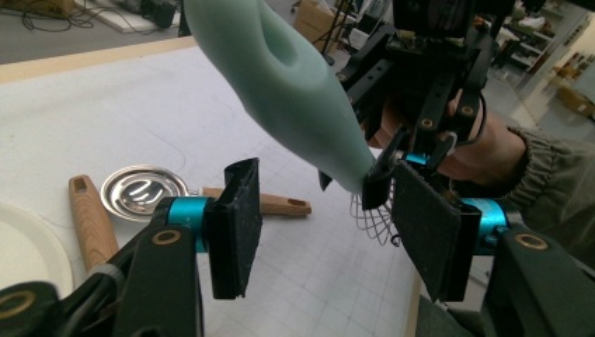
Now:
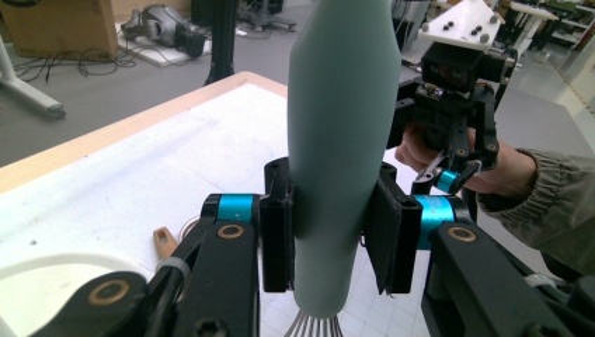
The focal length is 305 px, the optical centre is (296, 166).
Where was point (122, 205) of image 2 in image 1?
[32, 146]
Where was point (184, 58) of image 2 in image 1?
[150, 27]
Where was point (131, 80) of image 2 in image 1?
[86, 42]
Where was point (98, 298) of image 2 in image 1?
on the gripper
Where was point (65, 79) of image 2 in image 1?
[3, 29]
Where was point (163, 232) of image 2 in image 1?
[82, 180]
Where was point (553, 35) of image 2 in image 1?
[512, 57]
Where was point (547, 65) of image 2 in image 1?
[505, 83]
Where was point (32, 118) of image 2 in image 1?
out of view
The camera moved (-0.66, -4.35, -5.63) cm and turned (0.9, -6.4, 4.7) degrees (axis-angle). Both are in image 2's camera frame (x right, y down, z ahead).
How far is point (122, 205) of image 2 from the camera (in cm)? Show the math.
In image 1: (32, 146)
Lens distortion: small
Corrected for the turn = (32, 146) rotated by (-0.9, 6.4, -4.7) degrees = (86, 171)
Parallax in x = 86 - 122 = -36 px
Pixels from centre = 86 - 296 = -210 px
Depth = (focal length * move right - pixels from centre * move ahead) / parallax = (305 * (-0.66) - (-210) * (-5.63)) / (-36) = (-201.3 - 1182.3) / (-36) = -1383.6 / (-36) = 38.4 cm
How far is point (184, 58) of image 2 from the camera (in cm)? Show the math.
In image 1: (150, 27)
Lens distortion: small
Corrected for the turn = (150, 27) rotated by (-0.9, 6.4, -4.7) degrees = (181, 49)
Parallax in y = 49 - 58 = -9 px, too small to triangulate
Depth by eye ≈ 224.1 cm
